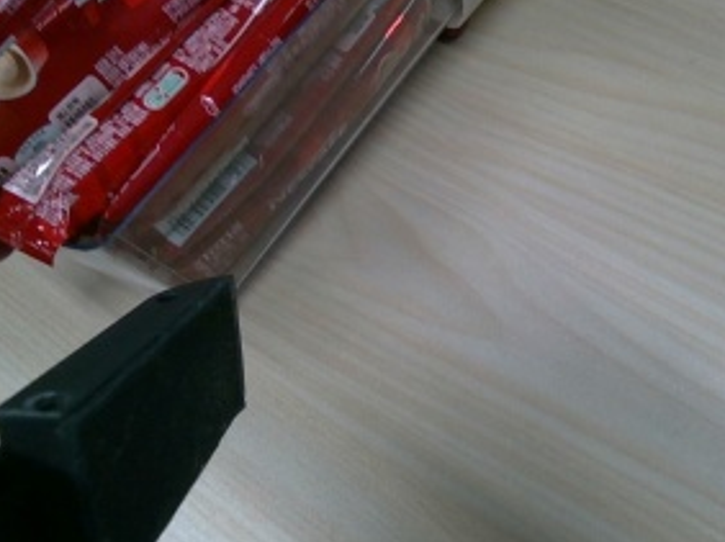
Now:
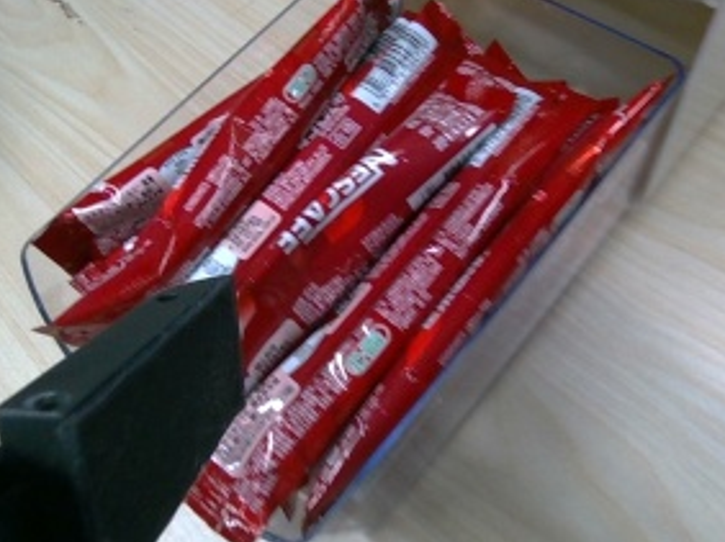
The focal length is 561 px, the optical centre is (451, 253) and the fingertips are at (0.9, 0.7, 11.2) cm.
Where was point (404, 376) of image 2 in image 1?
[200, 104]
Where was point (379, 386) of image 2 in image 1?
[177, 118]
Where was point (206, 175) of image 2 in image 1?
out of view
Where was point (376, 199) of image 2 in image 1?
out of view
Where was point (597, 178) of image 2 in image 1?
out of view
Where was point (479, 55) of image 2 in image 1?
out of view
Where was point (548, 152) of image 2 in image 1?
out of view
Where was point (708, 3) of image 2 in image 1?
out of view
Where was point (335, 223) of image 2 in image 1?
out of view
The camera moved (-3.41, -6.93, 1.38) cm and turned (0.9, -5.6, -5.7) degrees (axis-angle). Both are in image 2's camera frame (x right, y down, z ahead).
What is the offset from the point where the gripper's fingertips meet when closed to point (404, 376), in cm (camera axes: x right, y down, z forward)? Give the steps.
Match in image 1: (200, 104)
Lens distortion: small
Corrected for the turn = (200, 104) rotated by (-0.9, 5.6, 5.7) degrees = (279, 98)
Shift in y = 98 - 376 = -278 px
Pixels from centre = 98 - 253 = -155 px
Depth = (focal length · move down - pixels from centre · move ahead) / shift = (561 · (-6.93) - (-155) · 1.38) / (-278) = (-3887.73 - (-213.9)) / (-278) = -3673.83 / (-278) = 13.2 cm
Right of the camera = (x - centre x) · depth / focal length = (404 - 451) · 13.2 / 561 = -1.1 cm
Down from the camera = (y - centre y) · depth / focal length = (376 - 253) · 13.2 / 561 = 2.9 cm
Offset = (right, down, depth) - fingertips = (-1.1, 2.9, 13.2) - (0.9, 0.7, 11.2) = (-2.0, 2.2, 2.0) cm
Between the fingers? no
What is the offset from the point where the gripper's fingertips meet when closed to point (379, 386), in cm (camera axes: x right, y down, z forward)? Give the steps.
Match in image 1: (177, 118)
Lens distortion: small
Corrected for the turn = (177, 118) rotated by (-0.9, 5.6, 5.7) degrees = (256, 110)
Shift in y = 110 - 386 = -276 px
Pixels from centre = 110 - 253 = -143 px
Depth = (focal length · move down - pixels from centre · move ahead) / shift = (561 · (-6.93) - (-143) · 1.38) / (-276) = (-3887.73 - (-197.34)) / (-276) = -3690.39 / (-276) = 13.4 cm
Right of the camera = (x - centre x) · depth / focal length = (379 - 451) · 13.4 / 561 = -1.7 cm
Down from the camera = (y - centre y) · depth / focal length = (386 - 253) · 13.4 / 561 = 3.2 cm
Offset = (right, down, depth) - fingertips = (-1.7, 3.2, 13.4) - (0.9, 0.7, 11.2) = (-2.6, 2.5, 2.2) cm
Between the fingers? no
